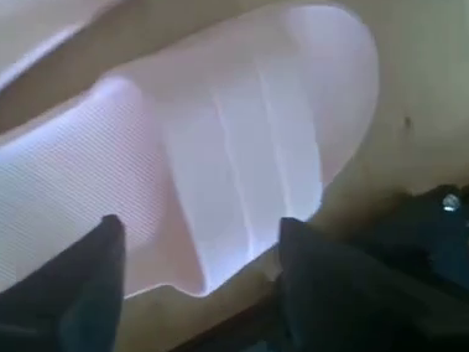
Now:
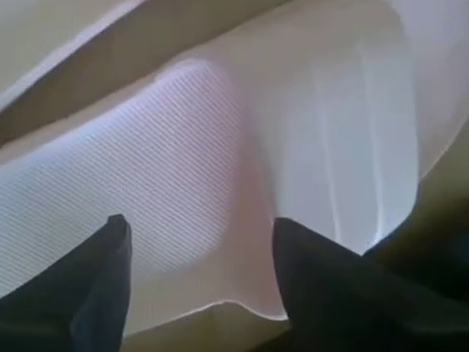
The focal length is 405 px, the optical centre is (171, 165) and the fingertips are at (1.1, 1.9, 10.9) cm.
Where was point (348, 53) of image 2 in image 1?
[245, 75]
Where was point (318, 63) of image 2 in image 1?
[219, 84]
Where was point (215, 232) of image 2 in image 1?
[149, 225]
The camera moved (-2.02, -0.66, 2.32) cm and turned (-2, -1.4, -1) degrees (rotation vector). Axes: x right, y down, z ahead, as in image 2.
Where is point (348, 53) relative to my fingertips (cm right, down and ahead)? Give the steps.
In image 1: (245, 75)
Lens distortion: small
Corrected for the turn = (245, 75) rotated by (2, 1.4, 1) degrees = (258, 61)
Shift in x = 258 − 348 = -90 px
Pixels from centre = 258 − 171 = 87 px
Depth = (focal length × move right − pixels from centre × move ahead) ÷ shift = (405 × (-2.02) − 87 × 2.32) ÷ (-90) = (-818.1 − 201.84) ÷ (-90) = -1019.94 ÷ (-90) = 11.3 cm
Right of the camera = (x − centre x) × depth ÷ focal length = (348 − 171) × 11.3 ÷ 405 = 4.9 cm
Down from the camera = (y − centre y) × depth ÷ focal length = (53 − 165) × 11.3 ÷ 405 = -3.1 cm
Offset = (right, down, depth) − fingertips = (4.9, -3.1, 11.3) − (1.1, 1.9, 10.9) = (3.8, -5.0, 0.4) cm
Between the fingers? no
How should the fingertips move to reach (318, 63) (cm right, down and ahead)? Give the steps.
In image 1: (219, 84)
Lens distortion: small
Corrected for the turn = (219, 84) rotated by (2, 1.4, 1) degrees = (231, 70)
Shift in x = 231 − 318 = -87 px
Pixels from centre = 231 − 171 = 60 px
Depth = (focal length × move right − pixels from centre × move ahead) ÷ shift = (405 × (-2.02) − 60 × 2.32) ÷ (-87) = (-818.1 − 139.2) ÷ (-87) = -957.3 ÷ (-87) = 11.0 cm
Right of the camera = (x − centre x) × depth ÷ focal length = (318 − 171) × 11.0 ÷ 405 = 4.0 cm
Down from the camera = (y − centre y) × depth ÷ focal length = (63 − 165) × 11.0 ÷ 405 = -2.8 cm
Offset = (right, down, depth) − fingertips = (4.0, -2.8, 11.0) − (1.1, 1.9, 10.9) = (2.9, -4.7, 0.1) cm
Between the fingers? no
